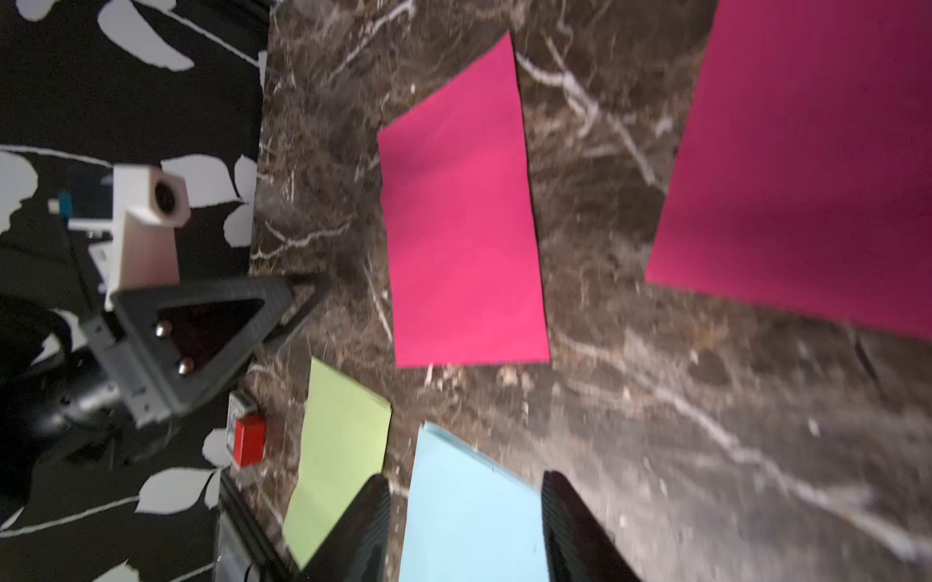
Q: Is the magenta sheet located at [797, 217] or is the paper located at [464, 267] the farther one from the camera?
A: Measured from the camera, the farther of the magenta sheet located at [797, 217] and the paper located at [464, 267] is the paper.
Q: Need the paper located at [464, 267]'s length.
A: The span of the paper located at [464, 267] along its longest direction is 0.207m.
Q: I'd like to know the distance between the paper located at [464, 267] and the magenta sheet located at [797, 217].
A: The paper located at [464, 267] and the magenta sheet located at [797, 217] are 0.179m apart.
